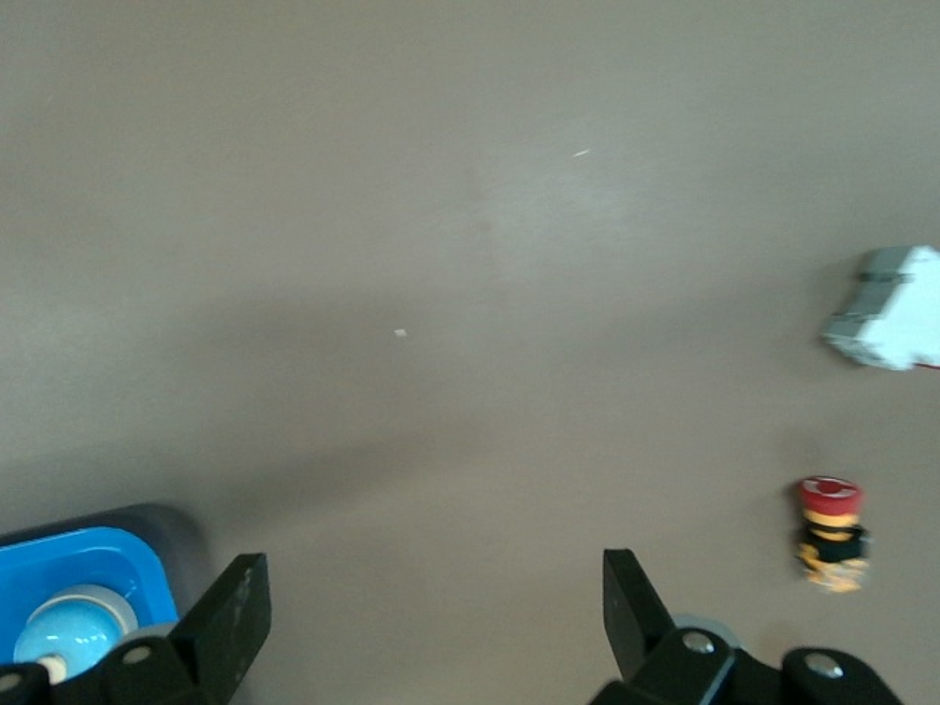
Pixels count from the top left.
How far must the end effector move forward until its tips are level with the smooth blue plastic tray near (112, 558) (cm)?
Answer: 20 cm
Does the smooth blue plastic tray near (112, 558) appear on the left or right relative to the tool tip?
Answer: left
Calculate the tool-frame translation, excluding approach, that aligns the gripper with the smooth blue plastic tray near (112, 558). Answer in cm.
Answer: left by 22 cm; down by 10 cm
